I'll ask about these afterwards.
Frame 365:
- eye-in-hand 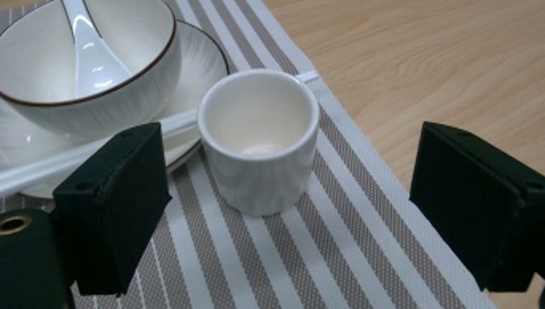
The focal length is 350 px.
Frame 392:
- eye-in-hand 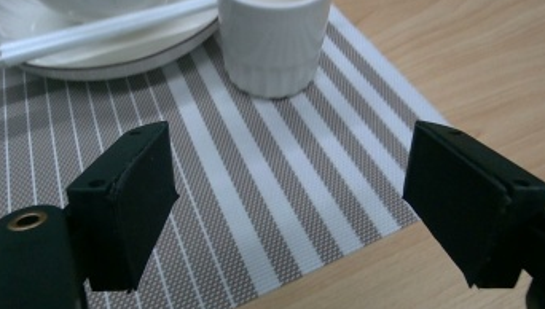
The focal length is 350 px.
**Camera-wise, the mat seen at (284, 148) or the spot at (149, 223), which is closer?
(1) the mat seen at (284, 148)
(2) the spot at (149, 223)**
2

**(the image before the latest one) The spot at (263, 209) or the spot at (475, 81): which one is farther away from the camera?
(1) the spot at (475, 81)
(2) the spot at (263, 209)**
1

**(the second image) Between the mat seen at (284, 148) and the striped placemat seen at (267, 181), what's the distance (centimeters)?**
2.5 centimetres

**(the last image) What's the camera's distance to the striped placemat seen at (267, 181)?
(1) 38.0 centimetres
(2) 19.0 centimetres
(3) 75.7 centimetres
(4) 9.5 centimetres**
2

